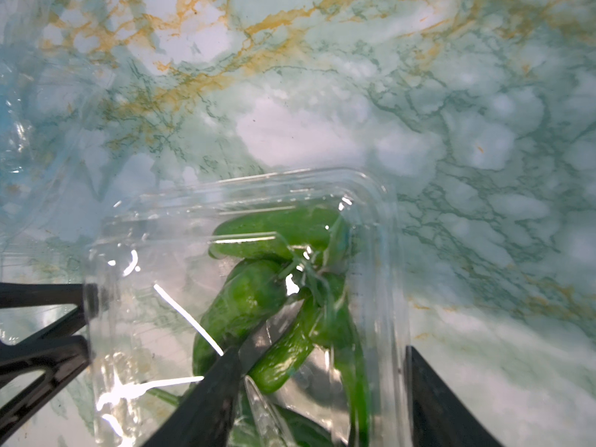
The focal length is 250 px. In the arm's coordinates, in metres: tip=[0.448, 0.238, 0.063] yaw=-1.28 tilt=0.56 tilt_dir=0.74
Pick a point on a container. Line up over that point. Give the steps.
Container: at (132, 339)
Going straight down, the gripper lands at: (325, 339)
Offset right in the image ~ -0.151 m
Offset up in the image ~ -0.029 m
Image right, in the arm's axes = (cos(yaw), sin(yaw)) = (cos(-1.28), sin(-1.28)) = (0.287, -0.958)
Image up, in the arm's axes = (-sin(yaw), cos(yaw)) = (0.958, 0.287)
Move = offset right * image right + offset up * image up = -0.151 * (0.287, -0.958) + (-0.029) * (0.958, 0.287) = (-0.071, 0.136) m
Goal = tip + move = (0.448, 0.238) + (-0.071, 0.136) = (0.377, 0.374) m
Length of the move = sqrt((-0.071)**2 + 0.136**2) = 0.153 m
Lined up to begin with (within 0.02 m)? 0.153 >= 0.02, so no
